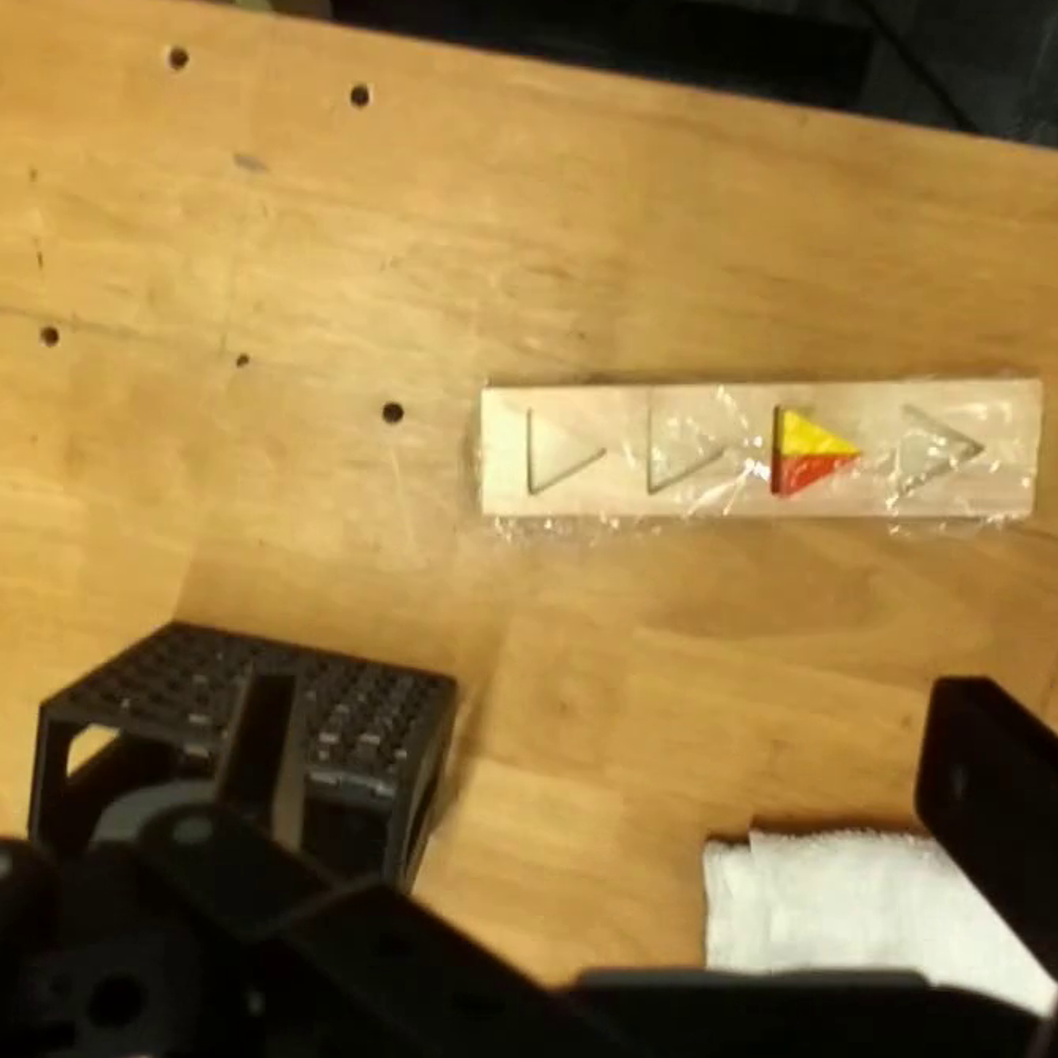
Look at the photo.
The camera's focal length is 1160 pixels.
Operator: The wooden board at pixel (592, 451) — how wide is it in reality? No need to be exact.
Robot: About 53 mm
Operator: Any idea how far the wooden board at pixel (592, 451) is from the off-white cloth towel at pixel (853, 899)? No need to be exact.
Robot: About 218 mm
Operator: Need to know how long the wooden board at pixel (592, 451) is before moving on. No need to be exact.
Robot: About 218 mm
